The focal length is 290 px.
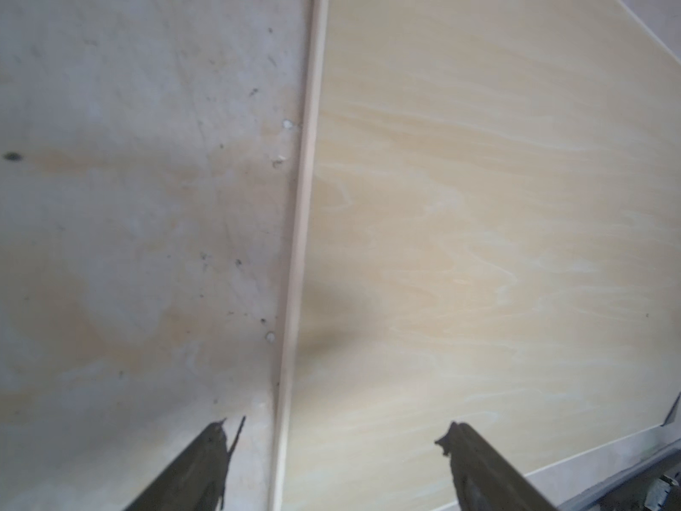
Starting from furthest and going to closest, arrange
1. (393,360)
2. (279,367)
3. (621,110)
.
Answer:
(621,110) > (393,360) > (279,367)

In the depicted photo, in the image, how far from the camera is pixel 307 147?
114 mm

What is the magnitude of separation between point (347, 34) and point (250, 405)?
0.475ft

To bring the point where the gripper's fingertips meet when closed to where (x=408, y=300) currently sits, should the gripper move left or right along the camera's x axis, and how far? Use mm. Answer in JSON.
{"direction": "right", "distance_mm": 37}

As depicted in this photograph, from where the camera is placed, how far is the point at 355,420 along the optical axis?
13.6 centimetres

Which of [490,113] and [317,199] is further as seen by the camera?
[490,113]

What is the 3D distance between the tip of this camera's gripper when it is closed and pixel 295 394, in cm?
3.2

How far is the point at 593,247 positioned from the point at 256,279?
247 millimetres

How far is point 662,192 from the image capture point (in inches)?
10.39

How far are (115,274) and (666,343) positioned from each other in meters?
0.48

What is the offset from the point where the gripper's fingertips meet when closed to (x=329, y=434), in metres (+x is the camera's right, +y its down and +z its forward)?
(-0.002, 0.024, 0.037)

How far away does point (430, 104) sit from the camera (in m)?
0.14

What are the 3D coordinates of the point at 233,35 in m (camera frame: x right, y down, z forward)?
(-0.037, -0.070, 0.100)

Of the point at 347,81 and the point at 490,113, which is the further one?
the point at 490,113

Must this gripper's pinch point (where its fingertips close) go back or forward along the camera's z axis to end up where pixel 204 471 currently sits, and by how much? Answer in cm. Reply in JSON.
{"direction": "back", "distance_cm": 2.2}

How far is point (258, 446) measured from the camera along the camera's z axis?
0.12 metres

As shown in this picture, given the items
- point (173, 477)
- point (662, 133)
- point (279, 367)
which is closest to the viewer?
point (173, 477)

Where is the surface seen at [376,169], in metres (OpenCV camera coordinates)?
(0.016, -0.035, 0.129)

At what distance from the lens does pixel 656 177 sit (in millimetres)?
256

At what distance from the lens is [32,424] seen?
0.267 ft

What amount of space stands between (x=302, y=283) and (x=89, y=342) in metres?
0.07

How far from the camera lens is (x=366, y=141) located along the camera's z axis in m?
0.13

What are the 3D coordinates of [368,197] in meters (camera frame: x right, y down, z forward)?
(0.012, -0.024, 0.128)

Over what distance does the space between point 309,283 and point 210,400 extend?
5.7 centimetres

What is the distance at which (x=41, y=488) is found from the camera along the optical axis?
0.273 feet

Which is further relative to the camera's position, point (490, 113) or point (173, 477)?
point (490, 113)
